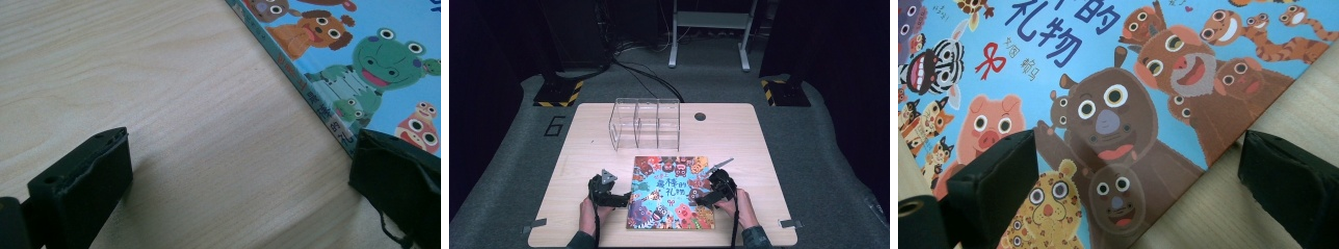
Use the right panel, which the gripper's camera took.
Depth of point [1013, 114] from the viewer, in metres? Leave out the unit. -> 0.132
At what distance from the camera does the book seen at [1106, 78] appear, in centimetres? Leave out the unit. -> 11.8
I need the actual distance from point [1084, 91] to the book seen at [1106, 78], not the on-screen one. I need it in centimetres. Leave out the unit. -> 1.4
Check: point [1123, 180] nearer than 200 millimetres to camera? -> yes
